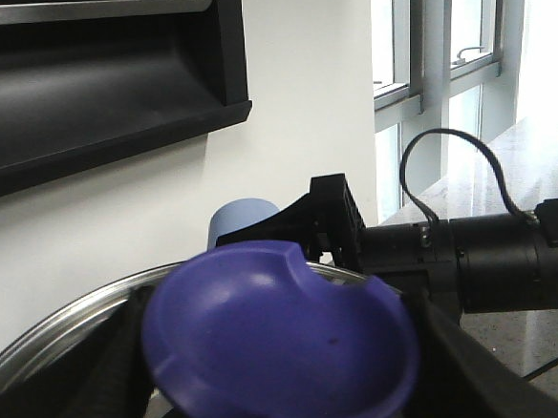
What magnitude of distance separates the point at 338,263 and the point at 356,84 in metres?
0.570

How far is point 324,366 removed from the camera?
0.090 m

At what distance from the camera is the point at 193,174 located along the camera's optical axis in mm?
568

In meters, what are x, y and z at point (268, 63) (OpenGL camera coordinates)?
(-0.015, 0.195, -0.623)

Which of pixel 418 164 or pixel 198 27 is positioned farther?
pixel 418 164

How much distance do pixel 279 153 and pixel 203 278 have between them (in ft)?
1.920

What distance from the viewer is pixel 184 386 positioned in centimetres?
8.2

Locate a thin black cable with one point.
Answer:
(492, 161)

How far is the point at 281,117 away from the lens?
66.9cm

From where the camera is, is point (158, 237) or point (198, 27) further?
point (158, 237)

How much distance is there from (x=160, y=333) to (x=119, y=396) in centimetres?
1.4

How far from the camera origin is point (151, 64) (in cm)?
46.7

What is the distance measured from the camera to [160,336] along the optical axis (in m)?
0.087

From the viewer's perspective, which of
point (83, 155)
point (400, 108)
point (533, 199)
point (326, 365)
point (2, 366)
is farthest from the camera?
point (400, 108)

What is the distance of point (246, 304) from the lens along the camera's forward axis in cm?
10.1

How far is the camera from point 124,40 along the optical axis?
449 mm

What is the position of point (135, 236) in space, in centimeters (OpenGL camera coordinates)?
(-15.9, -3.0, -52.3)

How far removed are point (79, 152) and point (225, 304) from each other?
0.328 metres
